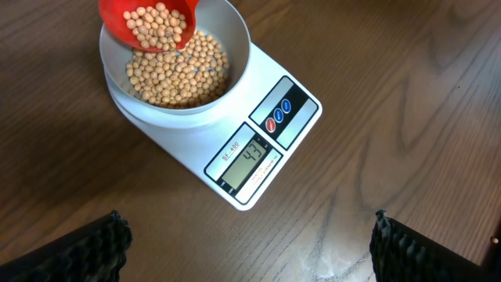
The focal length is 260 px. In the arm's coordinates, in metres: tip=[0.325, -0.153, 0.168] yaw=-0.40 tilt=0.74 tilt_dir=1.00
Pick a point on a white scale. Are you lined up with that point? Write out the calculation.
White scale: at (233, 144)
Going straight down, the gripper lands at: (225, 218)
Error right in the picture: about 0.005 m
Error up in the picture: about 0.074 m
Picture right, in the arm's axes = (cos(yaw), sin(yaw)) = (cos(-0.40), sin(-0.40)) = (0.921, -0.389)
Picture up, in the arm's axes = (-sin(yaw), cos(yaw)) = (0.389, 0.921)
Move = error right * picture right + error up * picture up = 0.005 * (0.921, -0.389) + 0.074 * (0.389, 0.921) = (0.033, 0.066) m
Target = tip + move = (0.325, -0.153) + (0.033, 0.066) = (0.358, -0.087) m
Distance to move = sqrt(0.033^2 + 0.066^2) = 0.074 m
Lined up (within 0.02 m)? 0.074 >= 0.02, so no
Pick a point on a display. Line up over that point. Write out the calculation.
Display: at (251, 155)
Going straight down, the gripper lands at: (225, 218)
Error right in the picture: about 0.024 m
Error up in the picture: about 0.064 m
Picture right, in the arm's axes = (cos(yaw), sin(yaw)) = (cos(-0.40), sin(-0.40)) = (0.921, -0.389)
Picture up, in the arm's axes = (-sin(yaw), cos(yaw)) = (0.389, 0.921)
Move = error right * picture right + error up * picture up = 0.024 * (0.921, -0.389) + 0.064 * (0.389, 0.921) = (0.047, 0.050) m
Target = tip + move = (0.325, -0.153) + (0.047, 0.050) = (0.372, -0.103) m
Distance to move = sqrt(0.047^2 + 0.050^2) = 0.069 m
Lined up before the move (within 0.02 m)? 0.069 >= 0.02, so no
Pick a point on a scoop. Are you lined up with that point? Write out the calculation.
Scoop: at (113, 19)
Going straight down, the gripper lands at: (225, 218)
Error right in the picture: about -0.094 m
Error up in the picture: about 0.146 m
Picture right, in the arm's axes = (cos(yaw), sin(yaw)) = (cos(-0.40), sin(-0.40)) = (0.921, -0.389)
Picture up, in the arm's axes = (-sin(yaw), cos(yaw)) = (0.389, 0.921)
Move = error right * picture right + error up * picture up = -0.094 * (0.921, -0.389) + 0.146 * (0.389, 0.921) = (-0.030, 0.171) m
Target = tip + move = (0.325, -0.153) + (-0.030, 0.171) = (0.295, 0.018) m
Distance to move = sqrt((-0.030)^2 + 0.171^2) = 0.174 m
Lined up (within 0.02 m)? 0.174 >= 0.02, so no
